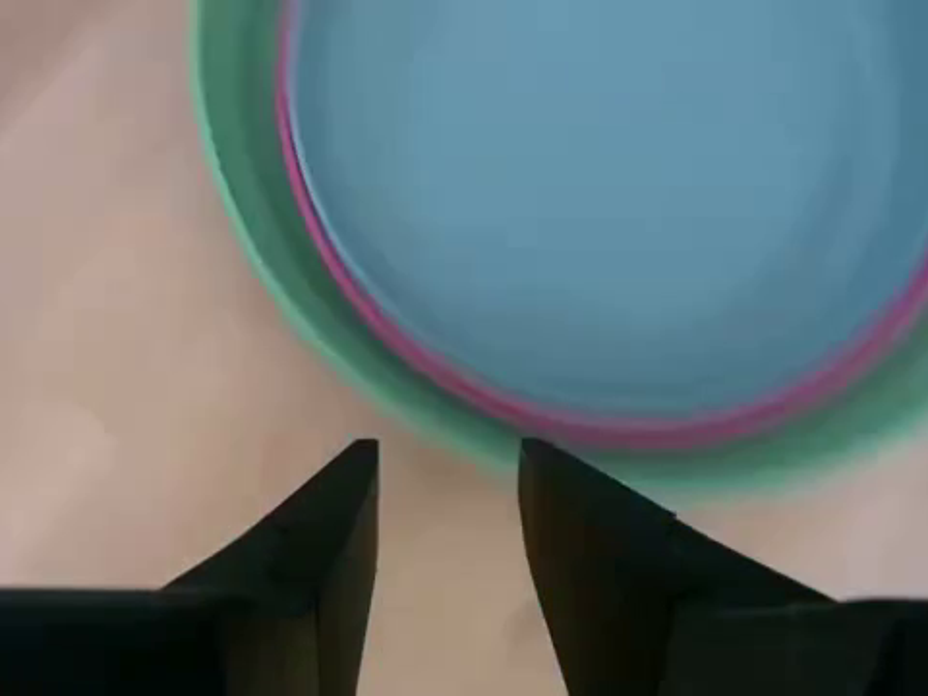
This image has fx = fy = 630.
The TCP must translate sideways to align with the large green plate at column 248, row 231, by 48 millimeters left.
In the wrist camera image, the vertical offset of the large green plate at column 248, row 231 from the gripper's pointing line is 29 millimeters up.
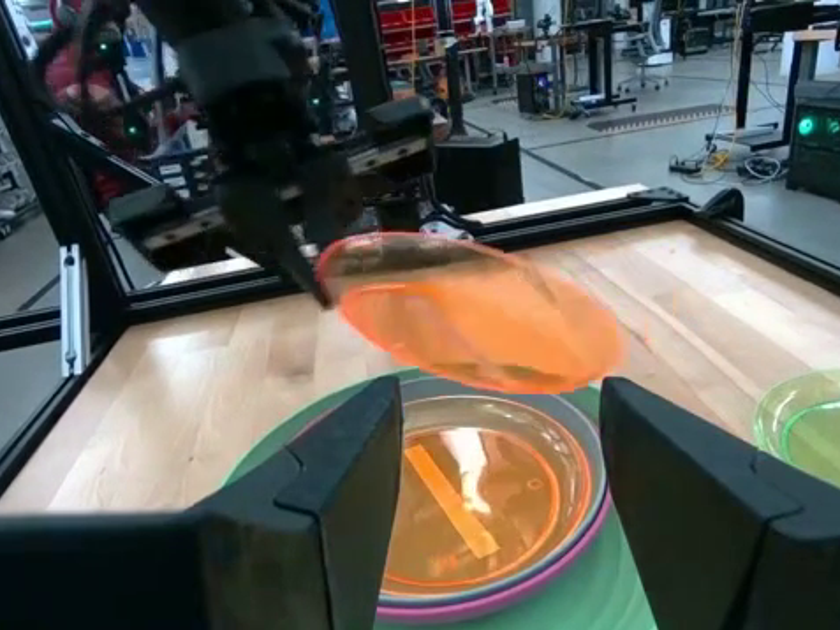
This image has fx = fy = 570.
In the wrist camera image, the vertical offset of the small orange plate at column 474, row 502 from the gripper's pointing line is 150 millimeters down.
